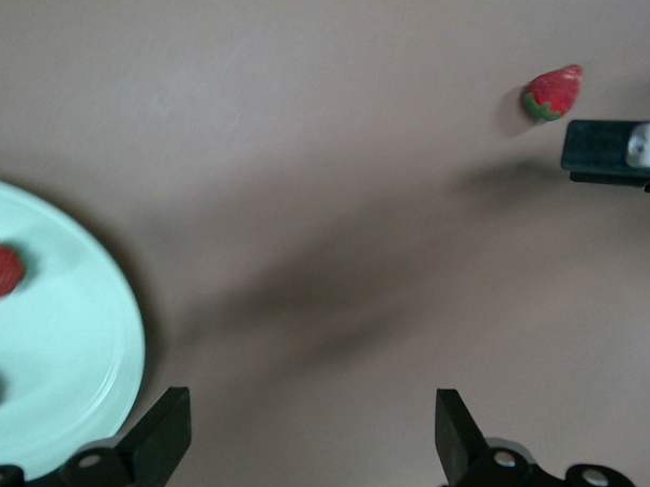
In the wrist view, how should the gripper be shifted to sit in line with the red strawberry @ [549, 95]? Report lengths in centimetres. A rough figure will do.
Right by 15 cm; up by 15 cm
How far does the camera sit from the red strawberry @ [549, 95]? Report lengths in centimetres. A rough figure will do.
28 cm
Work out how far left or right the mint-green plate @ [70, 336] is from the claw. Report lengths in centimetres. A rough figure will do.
Left by 16 cm
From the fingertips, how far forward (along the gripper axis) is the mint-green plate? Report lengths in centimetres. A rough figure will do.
9 cm
